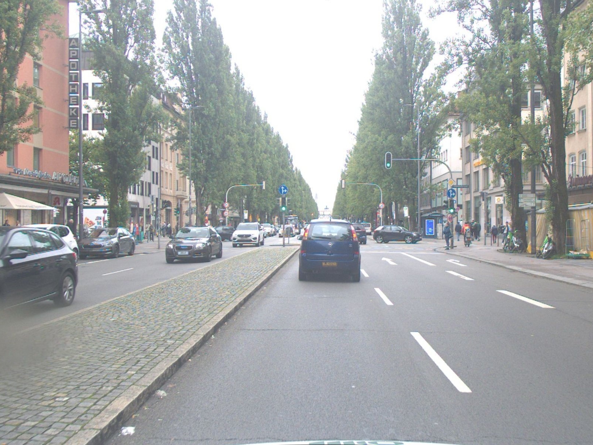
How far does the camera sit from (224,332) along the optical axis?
8377 millimetres

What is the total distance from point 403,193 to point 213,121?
25.6 m

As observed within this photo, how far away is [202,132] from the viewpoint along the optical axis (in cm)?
7407

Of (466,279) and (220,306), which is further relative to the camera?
(466,279)

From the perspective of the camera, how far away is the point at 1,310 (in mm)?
9029

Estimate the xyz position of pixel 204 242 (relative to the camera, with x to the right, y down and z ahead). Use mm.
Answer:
(-3750, 795, 24743)

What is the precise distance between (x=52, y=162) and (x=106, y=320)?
40496 millimetres

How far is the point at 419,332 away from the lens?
8378 mm

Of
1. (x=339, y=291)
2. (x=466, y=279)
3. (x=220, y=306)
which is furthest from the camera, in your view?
(x=466, y=279)

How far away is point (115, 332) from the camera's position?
24.9 feet

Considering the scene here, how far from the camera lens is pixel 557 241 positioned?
1039 inches

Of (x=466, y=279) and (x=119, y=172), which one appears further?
(x=119, y=172)

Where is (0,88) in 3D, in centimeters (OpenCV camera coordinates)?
(-1409, -611, 2919)

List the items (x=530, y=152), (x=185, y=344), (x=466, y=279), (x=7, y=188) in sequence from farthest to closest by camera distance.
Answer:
(x=7, y=188)
(x=530, y=152)
(x=466, y=279)
(x=185, y=344)

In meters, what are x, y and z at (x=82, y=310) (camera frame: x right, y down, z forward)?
(-3.74, 1.47, 10.66)

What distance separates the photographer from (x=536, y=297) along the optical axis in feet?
41.1

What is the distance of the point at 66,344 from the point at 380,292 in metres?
7.84

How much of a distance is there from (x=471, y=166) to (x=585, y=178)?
116 feet

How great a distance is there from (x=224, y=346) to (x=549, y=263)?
18292 mm

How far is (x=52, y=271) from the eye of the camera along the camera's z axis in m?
10.6

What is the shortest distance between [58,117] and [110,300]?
38323 millimetres

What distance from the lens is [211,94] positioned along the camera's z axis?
74.0m

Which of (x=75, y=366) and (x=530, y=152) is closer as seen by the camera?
(x=75, y=366)
